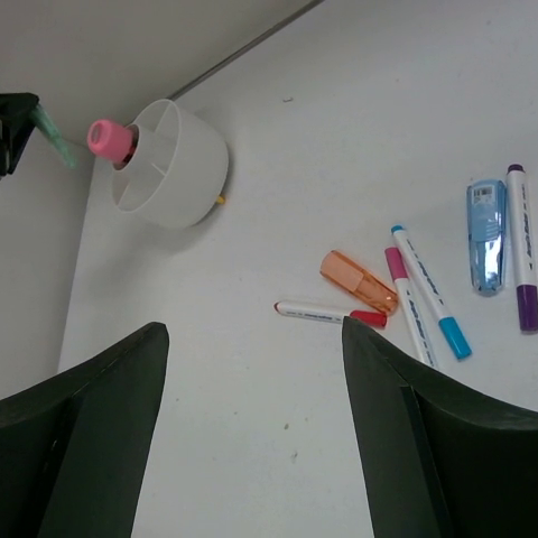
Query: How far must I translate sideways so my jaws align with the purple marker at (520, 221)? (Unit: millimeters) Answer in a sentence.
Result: The left/right gap between the gripper fingers and the purple marker at (520, 221) measures 184 mm to the right.
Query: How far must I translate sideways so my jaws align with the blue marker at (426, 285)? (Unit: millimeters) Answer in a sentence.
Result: The left/right gap between the gripper fingers and the blue marker at (426, 285) measures 131 mm to the right.
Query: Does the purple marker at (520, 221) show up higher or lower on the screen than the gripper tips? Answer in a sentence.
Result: In the image, the purple marker at (520, 221) appears higher than the gripper tips.
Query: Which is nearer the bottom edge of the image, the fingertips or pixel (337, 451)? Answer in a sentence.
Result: Pixel (337, 451) is nearer the bottom of the image than the fingertips.
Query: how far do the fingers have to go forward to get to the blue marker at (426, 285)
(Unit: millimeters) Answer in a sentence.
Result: In the gripper's forward direction, the gap from the tips to the blue marker at (426, 285) measures 137 mm.
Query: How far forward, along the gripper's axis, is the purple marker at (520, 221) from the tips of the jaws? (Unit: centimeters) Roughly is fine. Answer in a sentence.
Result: The approach-axis offset between the TCP and the purple marker at (520, 221) is 15 cm.
